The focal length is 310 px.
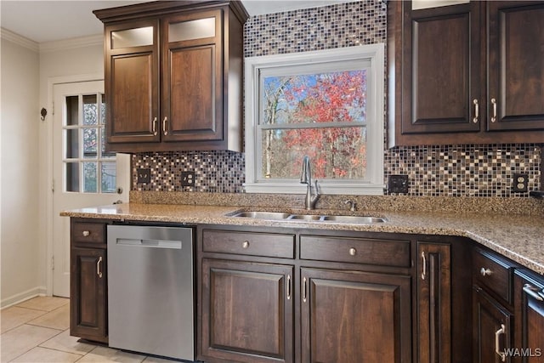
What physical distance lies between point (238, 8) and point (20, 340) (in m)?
2.81

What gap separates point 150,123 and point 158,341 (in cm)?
145

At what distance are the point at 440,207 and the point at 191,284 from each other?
1657 millimetres

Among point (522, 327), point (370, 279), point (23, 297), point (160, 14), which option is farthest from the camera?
point (23, 297)

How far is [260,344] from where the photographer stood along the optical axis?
172 cm

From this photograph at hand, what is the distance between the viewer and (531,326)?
39.3 inches

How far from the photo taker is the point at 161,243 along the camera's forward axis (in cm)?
186

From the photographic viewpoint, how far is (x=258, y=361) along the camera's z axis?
1.73 metres

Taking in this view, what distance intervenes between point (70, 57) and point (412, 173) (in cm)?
321

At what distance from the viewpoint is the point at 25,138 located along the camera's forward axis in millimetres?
2914

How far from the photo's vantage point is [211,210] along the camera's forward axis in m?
2.15

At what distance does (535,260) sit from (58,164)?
355cm

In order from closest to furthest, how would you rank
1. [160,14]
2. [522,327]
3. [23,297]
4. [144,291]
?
[522,327], [144,291], [160,14], [23,297]

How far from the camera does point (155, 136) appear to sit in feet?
7.43

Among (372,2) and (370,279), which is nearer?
(370,279)

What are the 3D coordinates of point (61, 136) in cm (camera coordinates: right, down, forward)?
(-202, -43, 300)

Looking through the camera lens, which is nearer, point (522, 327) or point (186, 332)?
point (522, 327)

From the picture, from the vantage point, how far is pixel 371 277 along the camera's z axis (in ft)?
5.14

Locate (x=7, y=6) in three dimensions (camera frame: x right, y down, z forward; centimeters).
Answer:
(-199, -132, 234)

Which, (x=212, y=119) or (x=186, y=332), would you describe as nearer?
(x=186, y=332)

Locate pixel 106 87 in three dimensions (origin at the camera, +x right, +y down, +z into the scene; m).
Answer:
(-1.24, -0.70, 2.34)

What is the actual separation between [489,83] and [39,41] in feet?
12.2

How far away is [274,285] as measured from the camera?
1696mm
